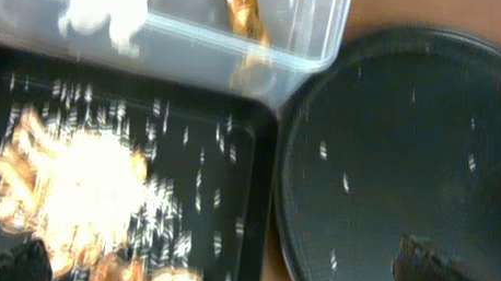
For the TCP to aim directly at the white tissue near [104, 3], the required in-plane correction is 8 cm to the left and 5 cm up.
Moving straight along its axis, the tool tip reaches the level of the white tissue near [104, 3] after 17 cm.
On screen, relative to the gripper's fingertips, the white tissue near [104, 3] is higher.
